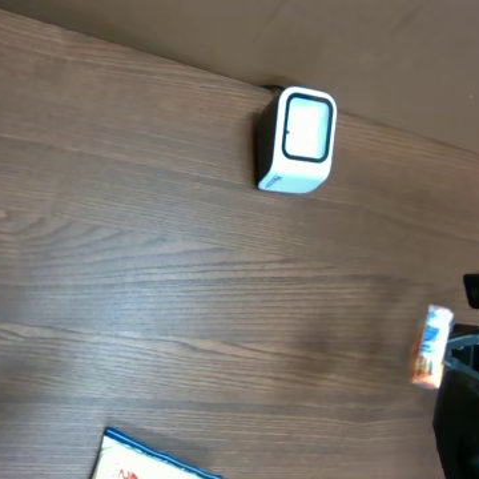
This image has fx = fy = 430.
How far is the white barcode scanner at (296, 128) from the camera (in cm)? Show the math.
Actual size ≈ 13.8 cm
Edges: (296, 87), (296, 192)
Size in the image = 192 - 87 = 105 px
Distance = focal length · actual size / size in the image = 430 · 13.8 / 105 = 56.5 cm
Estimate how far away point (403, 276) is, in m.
0.68
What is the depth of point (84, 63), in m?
0.55
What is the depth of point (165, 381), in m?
0.51
